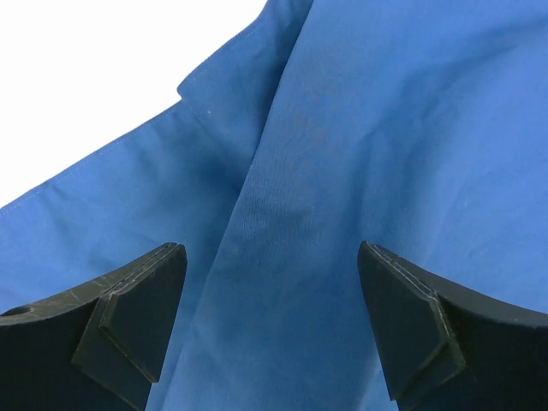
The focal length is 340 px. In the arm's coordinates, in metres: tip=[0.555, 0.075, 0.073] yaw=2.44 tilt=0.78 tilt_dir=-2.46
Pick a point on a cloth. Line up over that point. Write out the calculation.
Cloth: at (348, 122)
Where the gripper would land: (259, 238)
Offset right in the picture ≈ 0.045 m
Offset up in the picture ≈ 0.058 m
Picture right, in the arm's axes = (cos(yaw), sin(yaw)) = (cos(2.44), sin(2.44)) = (-0.764, 0.645)
Picture up, in the arm's axes = (-sin(yaw), cos(yaw)) = (-0.645, -0.764)
Move = offset right × picture right + offset up × picture up = 0.045 × (-0.764, 0.645) + 0.058 × (-0.645, -0.764) = (-0.072, -0.015) m
Target = tip + move = (0.555, 0.075) + (-0.072, -0.015) = (0.483, 0.060) m
Distance to move = √((-0.072)² + (-0.015)²) = 0.074 m
Lined up before moving (within 0.02 m)? 0.074 ≥ 0.02, so no
